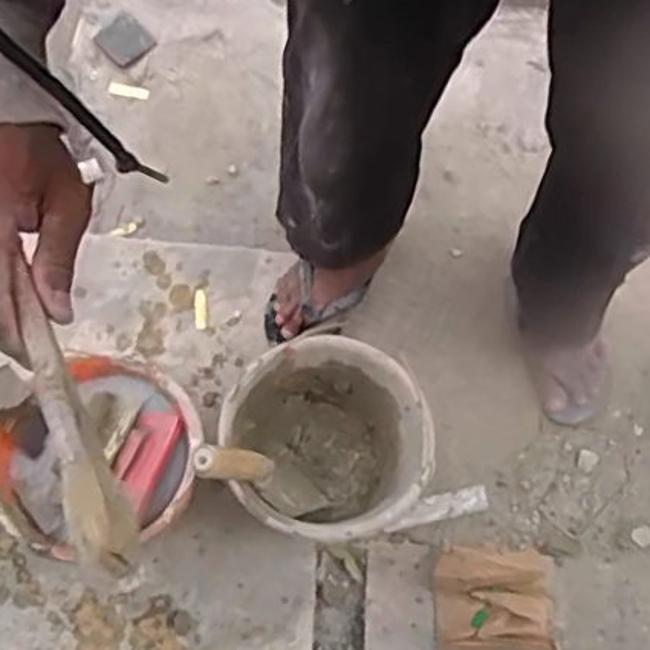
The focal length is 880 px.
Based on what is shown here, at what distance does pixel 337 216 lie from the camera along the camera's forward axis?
847 mm

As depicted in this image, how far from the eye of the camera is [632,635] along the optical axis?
1.016 metres

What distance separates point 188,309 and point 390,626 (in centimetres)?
48.7

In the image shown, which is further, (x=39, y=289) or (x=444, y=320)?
(x=444, y=320)

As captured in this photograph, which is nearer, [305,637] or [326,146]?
[326,146]

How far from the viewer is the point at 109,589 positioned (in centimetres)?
102.0

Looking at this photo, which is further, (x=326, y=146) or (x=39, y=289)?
(x=326, y=146)

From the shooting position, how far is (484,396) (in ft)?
3.781

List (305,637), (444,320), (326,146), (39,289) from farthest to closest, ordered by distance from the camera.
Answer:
(444,320), (305,637), (326,146), (39,289)

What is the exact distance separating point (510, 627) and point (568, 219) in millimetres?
513

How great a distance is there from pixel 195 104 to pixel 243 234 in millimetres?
223

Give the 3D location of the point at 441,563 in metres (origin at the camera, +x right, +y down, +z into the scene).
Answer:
(0.140, 0.287, 1.025)

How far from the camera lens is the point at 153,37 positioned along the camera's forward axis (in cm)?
131.4

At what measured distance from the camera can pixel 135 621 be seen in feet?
3.305

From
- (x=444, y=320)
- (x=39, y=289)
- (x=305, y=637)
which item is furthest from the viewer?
(x=444, y=320)

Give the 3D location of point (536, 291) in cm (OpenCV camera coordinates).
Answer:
(26.7, -3.9, 112.8)

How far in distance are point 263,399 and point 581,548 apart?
1.456ft

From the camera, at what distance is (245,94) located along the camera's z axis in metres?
1.312

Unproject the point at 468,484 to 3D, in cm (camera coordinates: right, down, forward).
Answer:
(18.3, 20.5, 110.3)

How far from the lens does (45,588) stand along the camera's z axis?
1017mm

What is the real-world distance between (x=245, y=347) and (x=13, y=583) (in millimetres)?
413

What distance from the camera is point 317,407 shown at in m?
1.115

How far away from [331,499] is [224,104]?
0.594m
